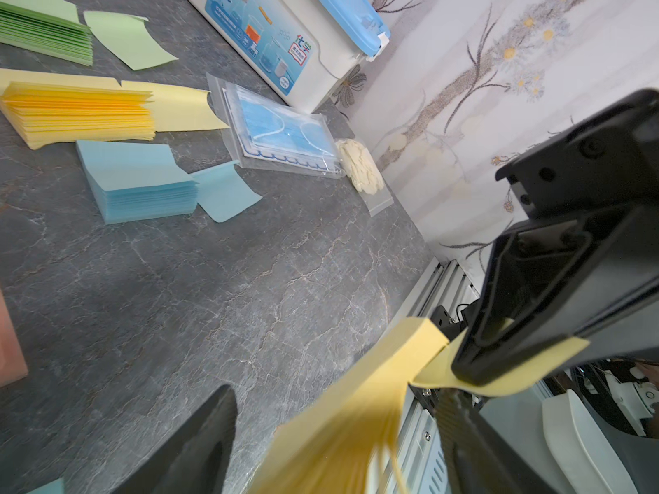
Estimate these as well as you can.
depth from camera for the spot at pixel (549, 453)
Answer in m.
Somewhere near 0.557 m.
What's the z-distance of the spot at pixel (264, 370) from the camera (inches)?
10.6 in or so.
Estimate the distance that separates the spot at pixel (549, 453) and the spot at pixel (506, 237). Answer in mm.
Close to 681 mm.
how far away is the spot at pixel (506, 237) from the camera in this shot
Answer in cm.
Roughly 13.6 cm.
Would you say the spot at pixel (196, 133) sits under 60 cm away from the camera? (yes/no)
yes
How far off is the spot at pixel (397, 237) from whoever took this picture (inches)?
Depth: 22.5 in.
